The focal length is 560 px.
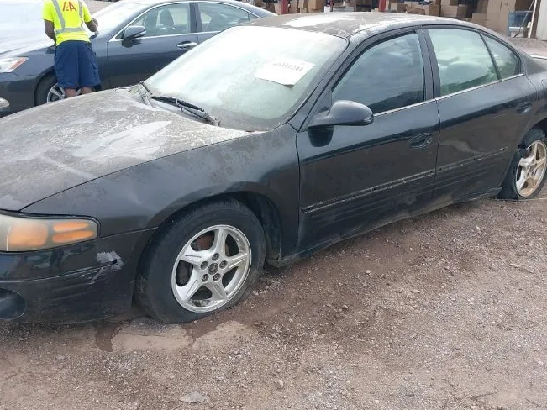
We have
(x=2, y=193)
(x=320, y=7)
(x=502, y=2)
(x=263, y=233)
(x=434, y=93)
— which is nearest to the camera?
(x=2, y=193)

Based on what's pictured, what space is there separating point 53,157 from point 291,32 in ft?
5.75

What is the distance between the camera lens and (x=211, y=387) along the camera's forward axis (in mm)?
2454

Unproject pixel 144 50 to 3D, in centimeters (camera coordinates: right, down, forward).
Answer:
(-161, -192, 688)

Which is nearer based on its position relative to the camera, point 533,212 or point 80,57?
point 533,212

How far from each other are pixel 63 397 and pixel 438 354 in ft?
5.72

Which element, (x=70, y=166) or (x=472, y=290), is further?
(x=472, y=290)

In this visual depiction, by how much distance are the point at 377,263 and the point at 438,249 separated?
510 millimetres

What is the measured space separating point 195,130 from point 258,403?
1.40 m

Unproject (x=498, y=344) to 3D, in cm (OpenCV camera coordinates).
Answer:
(114, 70, 285)

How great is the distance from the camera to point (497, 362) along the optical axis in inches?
107

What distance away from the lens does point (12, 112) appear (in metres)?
6.25

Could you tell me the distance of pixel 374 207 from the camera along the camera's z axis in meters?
3.45

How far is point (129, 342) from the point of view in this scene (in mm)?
2707

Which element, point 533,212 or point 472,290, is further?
point 533,212

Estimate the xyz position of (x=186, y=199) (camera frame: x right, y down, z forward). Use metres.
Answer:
(-0.40, -0.03, 2.60)

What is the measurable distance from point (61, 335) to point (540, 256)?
10.0 ft

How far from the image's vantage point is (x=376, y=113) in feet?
11.0

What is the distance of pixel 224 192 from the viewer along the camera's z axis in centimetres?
273

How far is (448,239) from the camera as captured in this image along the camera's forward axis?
3991mm

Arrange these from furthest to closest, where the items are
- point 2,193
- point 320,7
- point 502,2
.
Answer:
point 320,7
point 502,2
point 2,193

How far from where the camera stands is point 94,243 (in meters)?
2.42

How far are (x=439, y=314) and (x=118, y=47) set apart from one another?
524 centimetres
